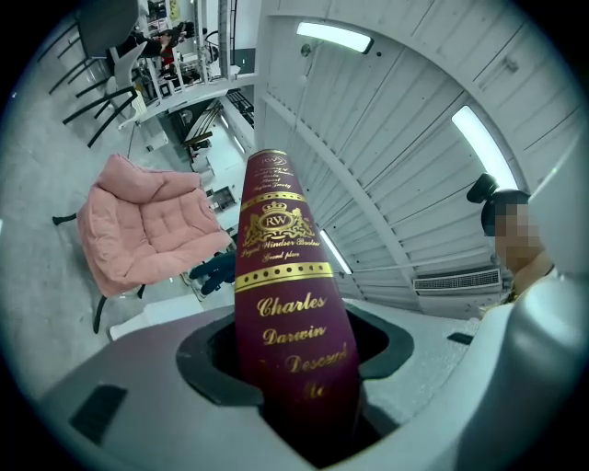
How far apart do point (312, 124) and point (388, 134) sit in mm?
1423

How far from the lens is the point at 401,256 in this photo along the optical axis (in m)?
1.874

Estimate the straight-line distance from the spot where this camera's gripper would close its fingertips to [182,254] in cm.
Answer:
80.2

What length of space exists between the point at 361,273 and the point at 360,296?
1016 millimetres

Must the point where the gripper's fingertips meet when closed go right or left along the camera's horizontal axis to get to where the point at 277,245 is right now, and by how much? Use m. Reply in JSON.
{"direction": "left", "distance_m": 0.020}

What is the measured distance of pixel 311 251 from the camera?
0.092m

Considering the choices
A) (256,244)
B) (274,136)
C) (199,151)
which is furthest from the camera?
(199,151)

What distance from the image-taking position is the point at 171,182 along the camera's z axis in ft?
2.247

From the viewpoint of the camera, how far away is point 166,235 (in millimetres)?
673

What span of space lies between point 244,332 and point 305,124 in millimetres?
3055

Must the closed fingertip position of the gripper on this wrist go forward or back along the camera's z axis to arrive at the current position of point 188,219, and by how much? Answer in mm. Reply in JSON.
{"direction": "forward", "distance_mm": 705}

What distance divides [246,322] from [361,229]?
278.6 cm

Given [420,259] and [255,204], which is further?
[420,259]

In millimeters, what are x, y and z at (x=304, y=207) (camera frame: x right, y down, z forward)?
(7, -21, 110)

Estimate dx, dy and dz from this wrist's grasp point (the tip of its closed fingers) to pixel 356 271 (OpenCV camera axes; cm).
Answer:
(152.6, 90.2, 318.5)

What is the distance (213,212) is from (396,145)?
2.042 metres

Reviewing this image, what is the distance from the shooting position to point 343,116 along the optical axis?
158.5cm

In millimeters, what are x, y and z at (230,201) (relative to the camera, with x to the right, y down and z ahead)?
(-2298, -1170, 4577)

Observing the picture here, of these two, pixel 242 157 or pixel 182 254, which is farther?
pixel 242 157

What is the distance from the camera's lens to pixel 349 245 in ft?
10.176

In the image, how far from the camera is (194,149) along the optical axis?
14.425 feet

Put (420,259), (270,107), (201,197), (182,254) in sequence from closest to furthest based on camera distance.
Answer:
(182,254) < (201,197) < (420,259) < (270,107)

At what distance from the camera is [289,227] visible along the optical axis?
0.096 meters

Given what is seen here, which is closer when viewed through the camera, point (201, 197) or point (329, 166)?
point (201, 197)

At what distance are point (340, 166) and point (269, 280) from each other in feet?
7.954

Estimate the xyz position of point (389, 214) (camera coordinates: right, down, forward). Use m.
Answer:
(1.410, -0.291, 1.856)

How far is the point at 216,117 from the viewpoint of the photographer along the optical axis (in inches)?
183.27
